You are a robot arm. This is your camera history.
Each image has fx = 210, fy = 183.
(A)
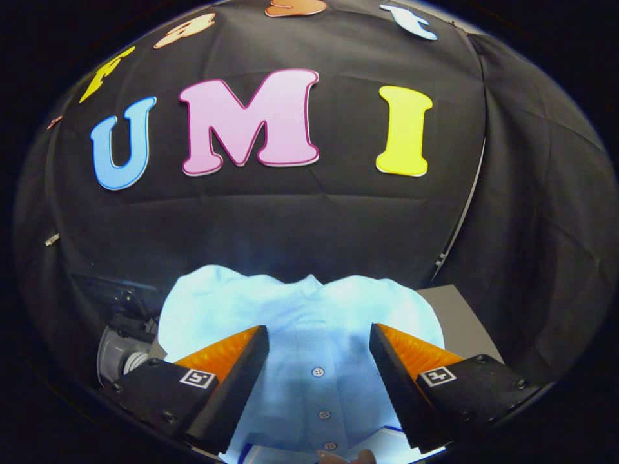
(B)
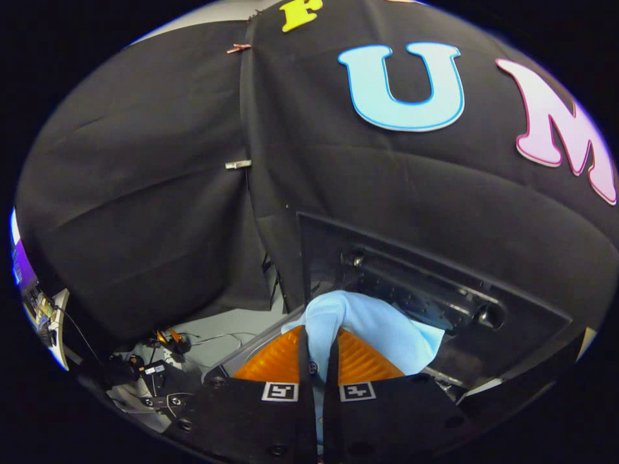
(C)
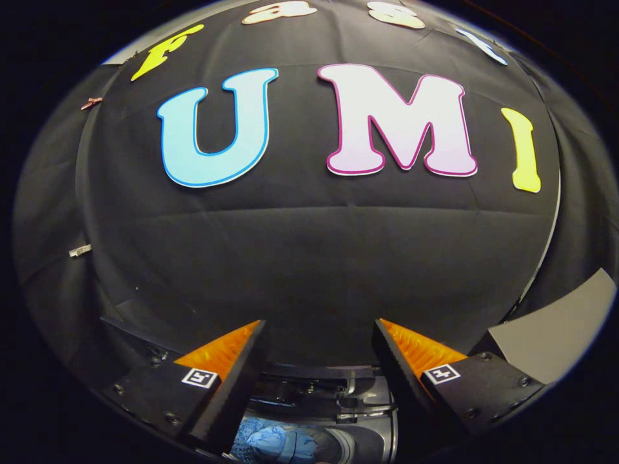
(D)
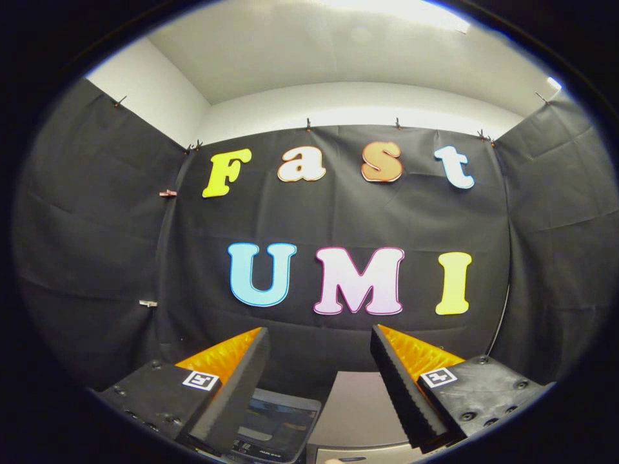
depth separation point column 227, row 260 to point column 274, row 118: 0.95 metres
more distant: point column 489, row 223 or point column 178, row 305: point column 178, row 305
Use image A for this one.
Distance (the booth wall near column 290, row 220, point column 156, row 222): 0.41 metres
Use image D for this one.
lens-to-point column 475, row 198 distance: 0.74 metres
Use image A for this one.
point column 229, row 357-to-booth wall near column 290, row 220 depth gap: 0.45 metres
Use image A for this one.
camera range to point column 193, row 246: 0.56 metres
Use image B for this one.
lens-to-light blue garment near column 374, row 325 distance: 0.13 metres
